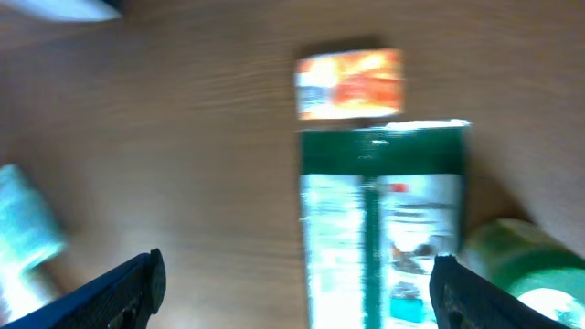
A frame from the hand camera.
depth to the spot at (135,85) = 320 mm
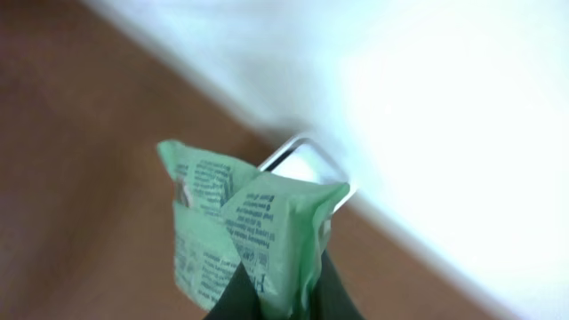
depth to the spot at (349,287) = 345 mm
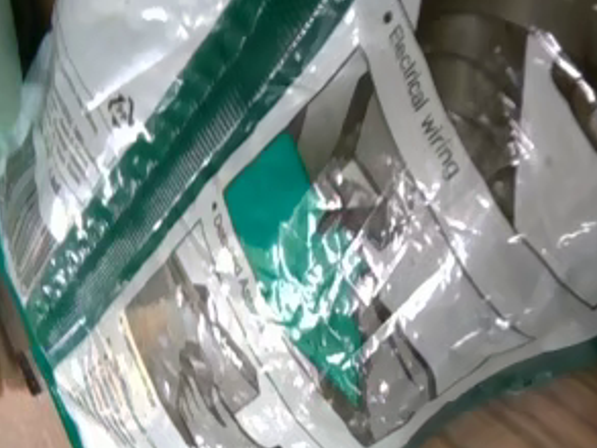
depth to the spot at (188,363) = 142 mm
